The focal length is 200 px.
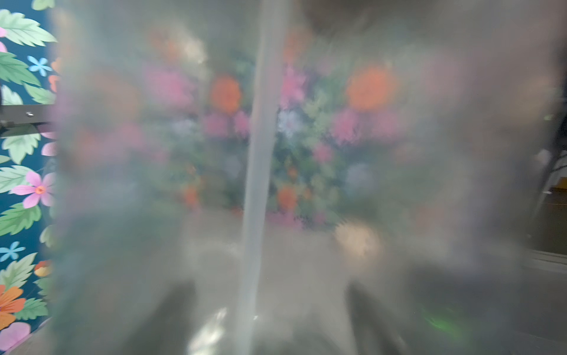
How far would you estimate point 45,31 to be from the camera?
41.8 cm

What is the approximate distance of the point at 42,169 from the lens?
0.463 m

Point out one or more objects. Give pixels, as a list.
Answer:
- dip tube [257,184]

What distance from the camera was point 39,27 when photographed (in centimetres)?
41.1
